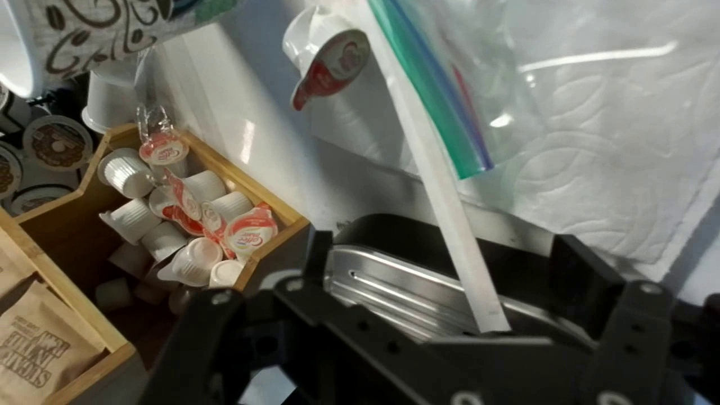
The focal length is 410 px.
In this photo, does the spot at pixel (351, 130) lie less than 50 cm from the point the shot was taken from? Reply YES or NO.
YES
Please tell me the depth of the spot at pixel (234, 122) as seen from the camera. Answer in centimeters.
approximately 29.2 cm
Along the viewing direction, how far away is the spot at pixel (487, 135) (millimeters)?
approximately 163 mm
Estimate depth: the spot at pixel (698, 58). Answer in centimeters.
approximately 12.3 cm
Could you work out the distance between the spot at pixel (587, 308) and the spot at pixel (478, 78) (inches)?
approximately 3.6 in
